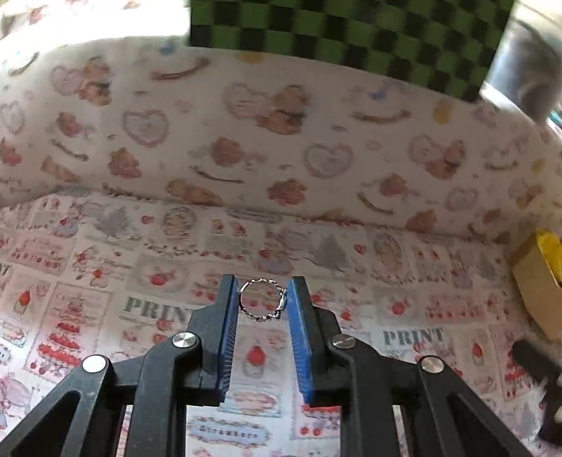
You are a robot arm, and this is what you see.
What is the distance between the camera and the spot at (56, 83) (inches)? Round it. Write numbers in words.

Six inches

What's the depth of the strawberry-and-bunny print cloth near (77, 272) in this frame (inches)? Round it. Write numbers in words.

Seven inches

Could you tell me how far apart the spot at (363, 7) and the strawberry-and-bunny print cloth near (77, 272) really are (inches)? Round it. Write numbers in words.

Ten inches

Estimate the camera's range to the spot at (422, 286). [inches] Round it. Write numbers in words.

Nine inches

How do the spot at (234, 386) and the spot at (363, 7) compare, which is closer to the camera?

The spot at (363, 7)

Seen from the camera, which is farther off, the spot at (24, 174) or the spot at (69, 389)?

The spot at (24, 174)

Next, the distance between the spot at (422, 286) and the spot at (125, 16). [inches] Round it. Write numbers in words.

Thirteen inches

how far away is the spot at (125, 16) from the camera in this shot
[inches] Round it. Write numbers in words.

Six inches

